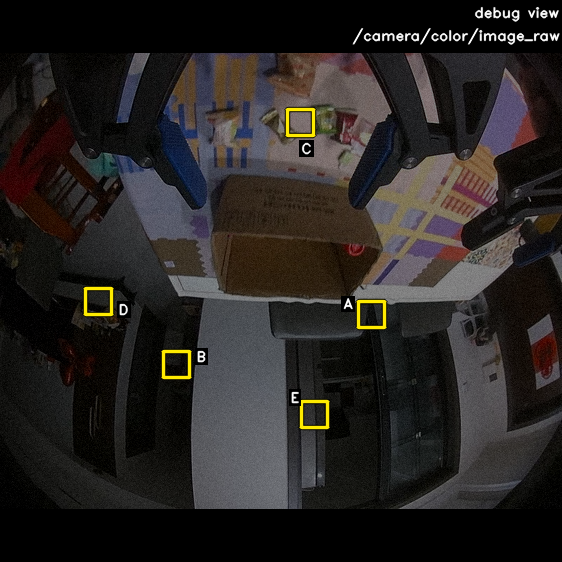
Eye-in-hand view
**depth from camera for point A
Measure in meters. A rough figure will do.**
~1.7 metres.

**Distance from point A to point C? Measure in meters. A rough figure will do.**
~1.7 metres.

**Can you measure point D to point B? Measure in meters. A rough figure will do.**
~1.8 metres.

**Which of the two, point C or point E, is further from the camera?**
Point E.

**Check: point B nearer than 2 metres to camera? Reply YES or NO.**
NO.

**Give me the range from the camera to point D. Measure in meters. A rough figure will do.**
~1.7 metres.

